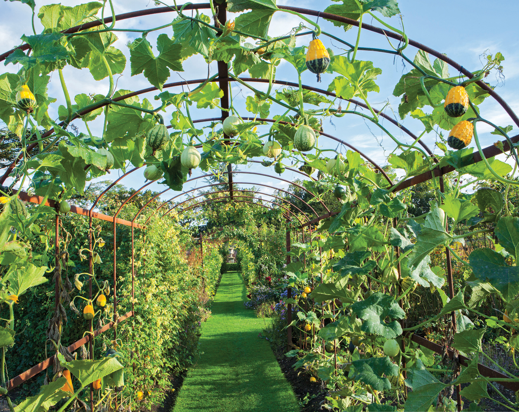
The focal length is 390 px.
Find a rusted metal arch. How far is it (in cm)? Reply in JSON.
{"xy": [334, 96], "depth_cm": 197.0}
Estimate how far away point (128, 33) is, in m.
1.567
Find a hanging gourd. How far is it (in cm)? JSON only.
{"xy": [317, 58], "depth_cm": 125.9}
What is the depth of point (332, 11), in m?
1.343
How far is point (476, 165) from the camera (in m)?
1.370
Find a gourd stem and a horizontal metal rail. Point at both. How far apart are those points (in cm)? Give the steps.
Gourd stem: pixel (65, 96), depth ≈ 146.3 cm
Horizontal metal rail: pixel (51, 359), depth ≈ 182.8 cm
Offset in the image plane ≈ 117.5 cm
Depth offset = 182.8 − 146.3 = 36.5 cm
Distance = √(offset in the image plane² + depth offset²) = √(117.5² + 36.5²) = 123.0 cm
